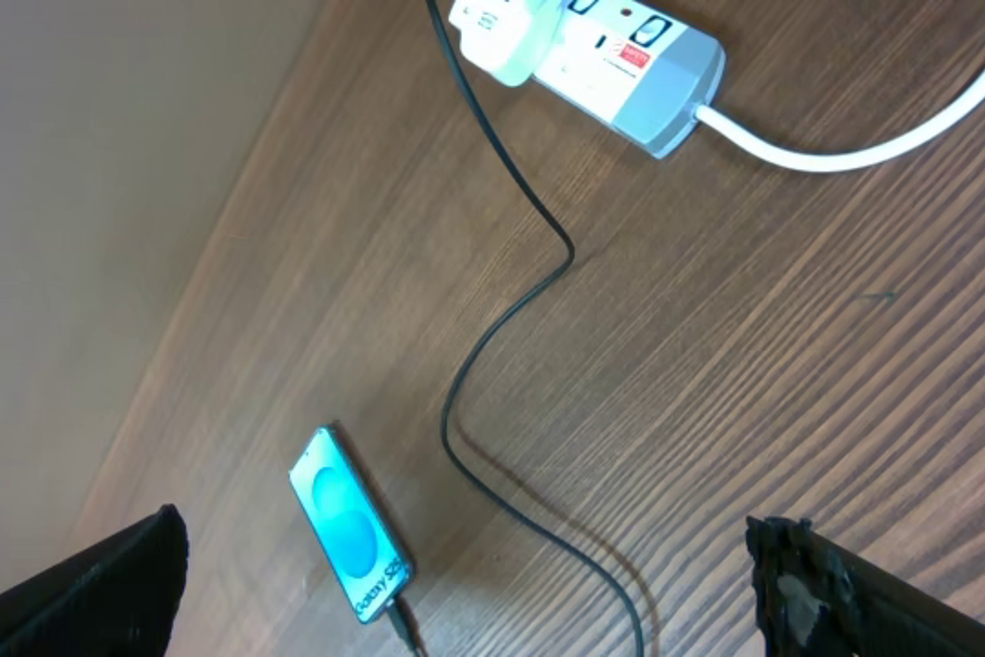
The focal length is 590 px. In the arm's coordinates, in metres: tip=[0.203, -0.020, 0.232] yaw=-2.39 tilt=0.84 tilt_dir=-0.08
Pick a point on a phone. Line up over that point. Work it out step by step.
Phone: at (371, 563)
Going straight down, the gripper lands at: (774, 462)
Offset right in the picture ≈ -0.275 m
Offset up in the picture ≈ -0.085 m
Picture right, in the arm's axes = (cos(yaw), sin(yaw)) = (cos(-2.39), sin(-2.39)) = (-0.731, -0.683)
Picture up, in the arm's axes = (-sin(yaw), cos(yaw)) = (0.683, -0.731)
Move = offset right × picture right + offset up × picture up = -0.275 × (-0.731, -0.683) + (-0.085) × (0.683, -0.731) = (0.143, 0.250) m
New position = tip + move = (0.203, -0.020) + (0.143, 0.250) = (0.346, 0.230) m
Length of the move = √(0.143² + 0.250²) = 0.288 m
Lined up before the move (within 0.02 m)? 0.288 ≥ 0.02, so no
